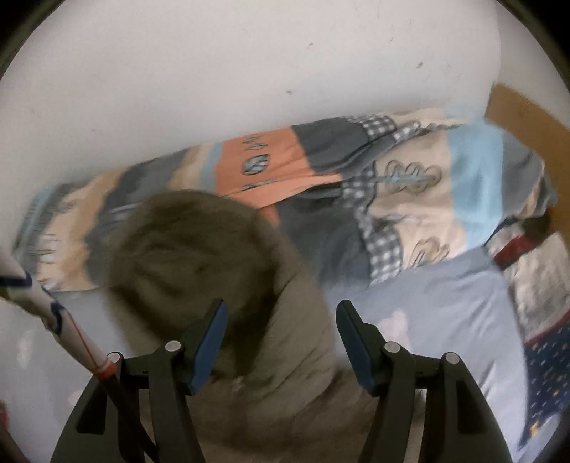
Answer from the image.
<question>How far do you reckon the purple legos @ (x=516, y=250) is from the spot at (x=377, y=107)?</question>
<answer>No purple legos visible.</answer>
